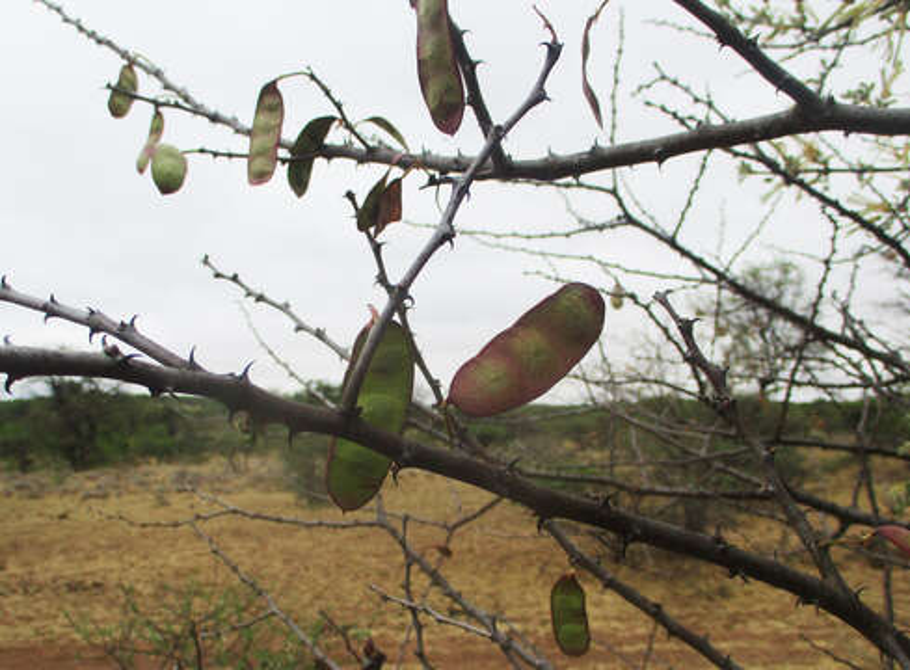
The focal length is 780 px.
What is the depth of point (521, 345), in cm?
20.6
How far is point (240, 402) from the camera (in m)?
0.17
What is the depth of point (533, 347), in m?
0.21
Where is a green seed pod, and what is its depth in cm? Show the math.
Position in the image: (376, 412)
Opposite edges: (345, 510), (401, 326)
Apparent size = √((401 - 345)² + (510 - 326)²) = 192 px
Real size ≈ 5.0 cm
Depth = focal length × real size / apparent size = 780 × 5.0 / 192 = 20.3 cm
